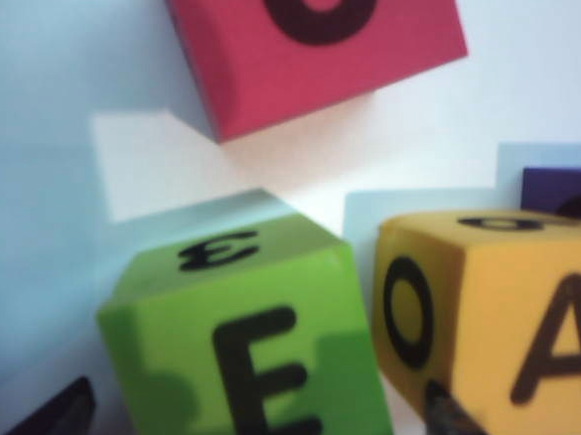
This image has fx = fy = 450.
Estimate depth: the yellow block at [500, 325]. Give it in centimeters. Roughly is fine. Say it as you would aloud.
Ten centimetres
In this picture, how far from the camera is the red block at [313, 41], in centimeters? Roughly is fine. Say it as you would aloud.
Eight centimetres
What's the depth of point [278, 321] in this frame, in centimeters? Roughly is fine. Say it as you would aloud.
Nine centimetres
What depth does the camera see point [321, 326] at, in centimeters? Roughly is fine. Say it as you would aloud.
Nine centimetres
How much distance separates the camera from point [113, 23], in centimeters? Roughly is fine. Say it as you would aloud.
Twelve centimetres
